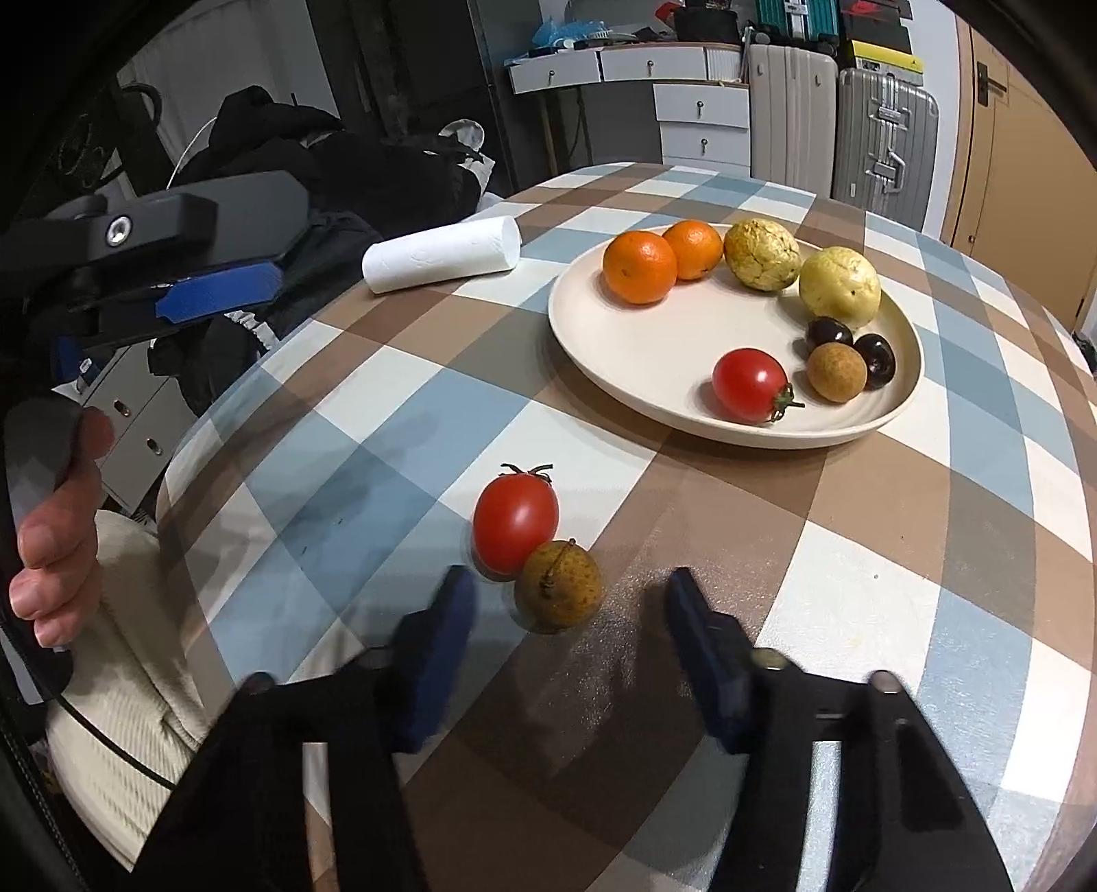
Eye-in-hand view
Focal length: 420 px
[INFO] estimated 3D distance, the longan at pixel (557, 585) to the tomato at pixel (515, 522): 0.03m.
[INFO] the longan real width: 0.03m.
